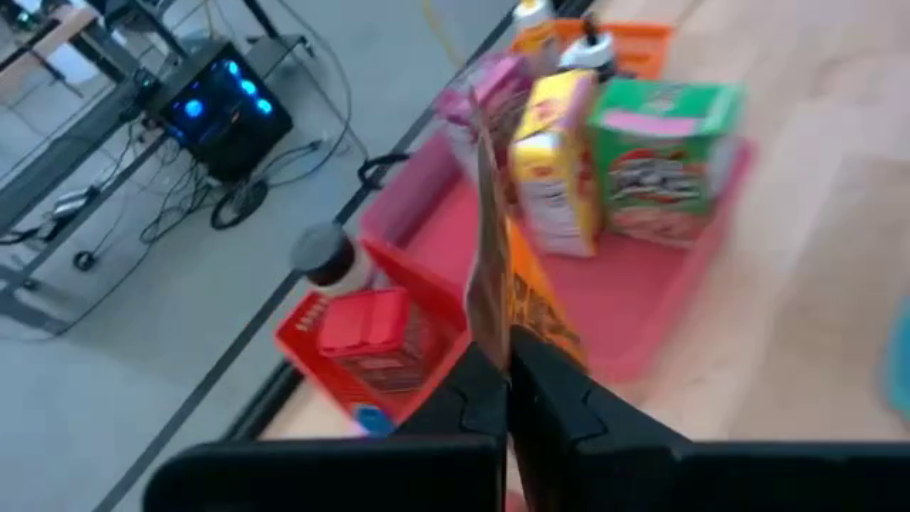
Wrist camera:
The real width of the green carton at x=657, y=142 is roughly 8 centimetres.
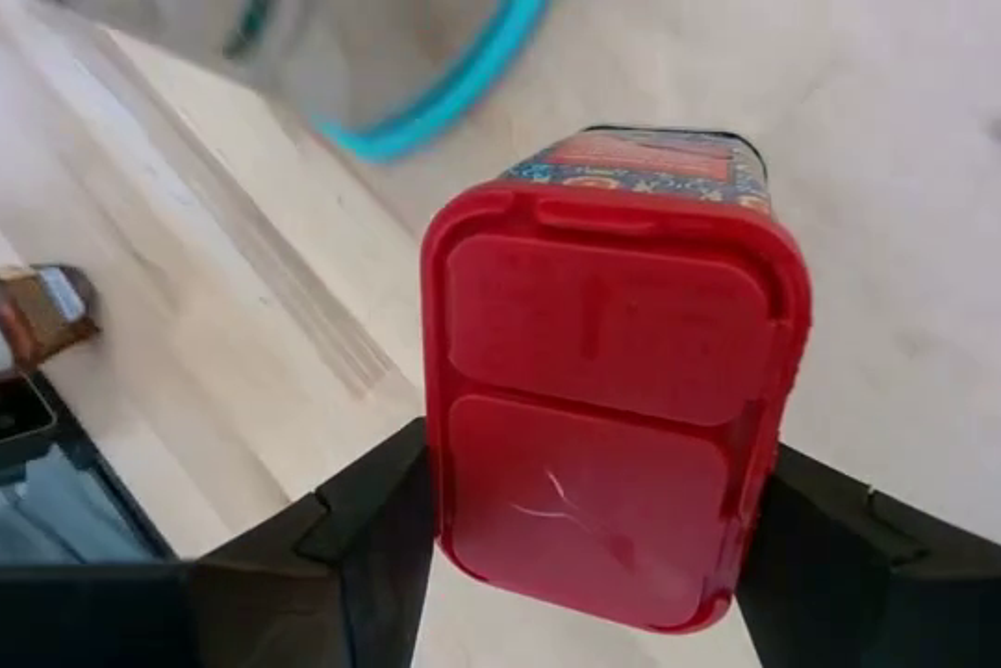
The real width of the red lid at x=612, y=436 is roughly 5 centimetres.
